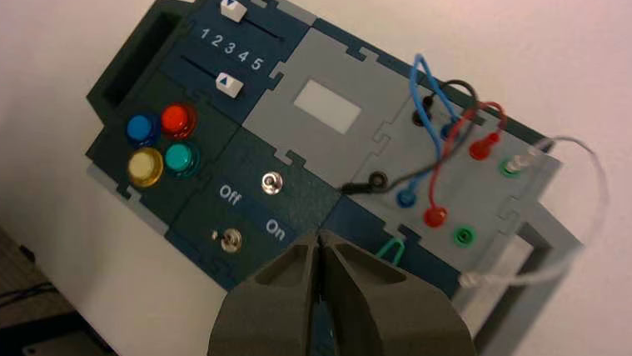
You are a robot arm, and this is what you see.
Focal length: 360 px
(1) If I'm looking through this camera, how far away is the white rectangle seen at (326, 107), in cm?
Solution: Around 27.3 centimetres.
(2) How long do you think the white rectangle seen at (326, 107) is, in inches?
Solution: around 1.9 inches
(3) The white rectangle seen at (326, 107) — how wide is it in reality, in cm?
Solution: roughly 2.4 centimetres
